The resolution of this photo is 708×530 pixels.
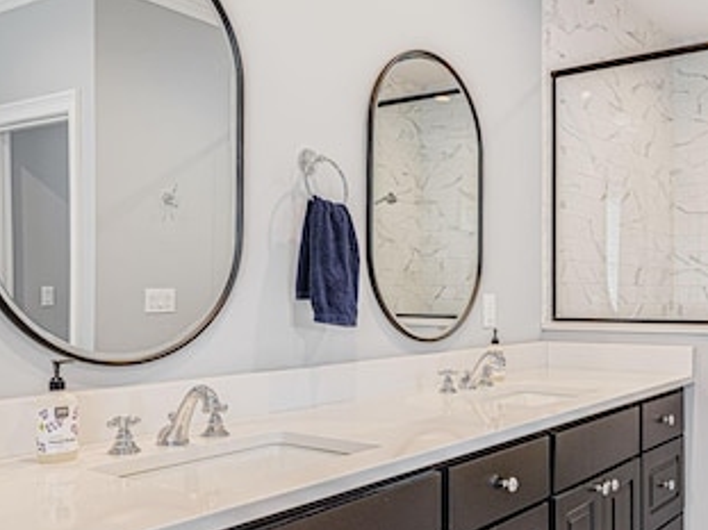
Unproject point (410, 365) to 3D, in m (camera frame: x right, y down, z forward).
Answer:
(0.18, 0.30, 2.33)

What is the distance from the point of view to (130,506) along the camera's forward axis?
110 centimetres

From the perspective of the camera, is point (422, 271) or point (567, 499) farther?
point (422, 271)

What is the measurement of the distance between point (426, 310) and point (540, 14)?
1414 mm

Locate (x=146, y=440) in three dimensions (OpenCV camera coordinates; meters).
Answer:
(-0.40, 0.35, 1.63)

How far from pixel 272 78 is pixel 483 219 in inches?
40.6

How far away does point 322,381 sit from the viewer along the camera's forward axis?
2040 millimetres

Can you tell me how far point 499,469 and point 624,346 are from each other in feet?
4.41

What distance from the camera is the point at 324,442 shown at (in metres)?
1.60

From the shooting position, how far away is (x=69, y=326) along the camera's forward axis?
1581mm

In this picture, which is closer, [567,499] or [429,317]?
[567,499]

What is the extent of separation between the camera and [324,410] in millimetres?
1971

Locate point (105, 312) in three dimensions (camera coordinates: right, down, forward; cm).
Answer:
(-48, 10, 164)

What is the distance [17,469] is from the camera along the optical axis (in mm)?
1392

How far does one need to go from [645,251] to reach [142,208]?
2.40 m

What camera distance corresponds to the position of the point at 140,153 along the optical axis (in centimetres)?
173

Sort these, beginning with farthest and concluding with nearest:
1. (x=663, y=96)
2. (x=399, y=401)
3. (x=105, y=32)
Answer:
(x=663, y=96)
(x=399, y=401)
(x=105, y=32)

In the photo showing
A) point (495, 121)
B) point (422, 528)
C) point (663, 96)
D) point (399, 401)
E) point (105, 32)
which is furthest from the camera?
point (663, 96)

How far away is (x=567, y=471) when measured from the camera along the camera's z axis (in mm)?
1841

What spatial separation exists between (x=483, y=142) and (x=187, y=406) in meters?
1.57

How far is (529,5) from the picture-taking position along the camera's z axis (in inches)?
119

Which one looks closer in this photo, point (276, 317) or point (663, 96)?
point (276, 317)

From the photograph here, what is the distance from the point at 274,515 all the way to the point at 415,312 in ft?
4.29
